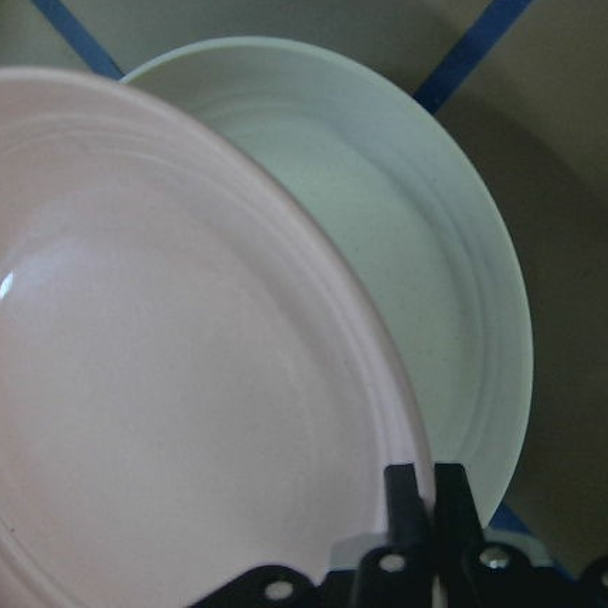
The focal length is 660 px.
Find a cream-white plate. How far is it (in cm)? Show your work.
Location: (372, 165)
Edge pixels: (230, 39), (529, 404)
Span in pixels = √((529 − 230)² + (404 − 39)²) = 472 px
True span ≈ 14.7 cm
Depth = focal length × true span ÷ span in pixels = 660 × 14.7 ÷ 472 = 20.6 cm
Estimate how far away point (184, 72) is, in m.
0.22
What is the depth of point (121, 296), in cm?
17.6
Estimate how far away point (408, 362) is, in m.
0.22
